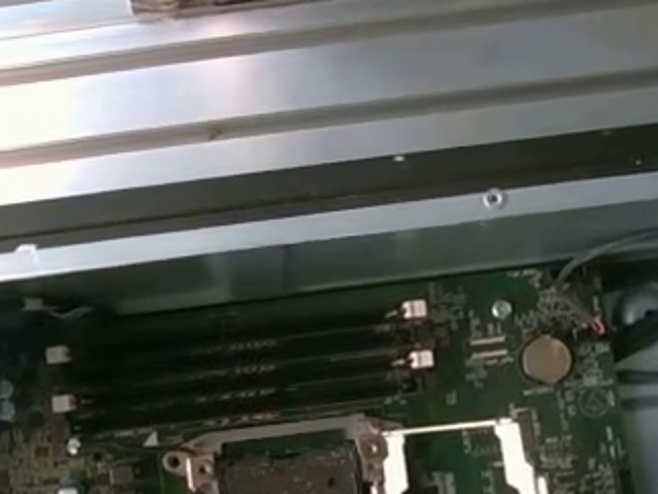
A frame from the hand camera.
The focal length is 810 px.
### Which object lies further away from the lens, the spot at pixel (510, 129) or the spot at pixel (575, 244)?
The spot at pixel (510, 129)

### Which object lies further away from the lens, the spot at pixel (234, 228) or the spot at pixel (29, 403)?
The spot at pixel (29, 403)

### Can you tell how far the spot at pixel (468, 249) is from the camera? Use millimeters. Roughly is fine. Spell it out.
Three hundred eight millimetres

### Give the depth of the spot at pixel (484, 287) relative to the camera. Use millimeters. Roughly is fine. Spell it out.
Three hundred fifty-one millimetres

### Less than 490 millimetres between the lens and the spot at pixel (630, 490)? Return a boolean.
True

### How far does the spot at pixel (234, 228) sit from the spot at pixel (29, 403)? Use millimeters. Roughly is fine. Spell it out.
One hundred eighty-one millimetres

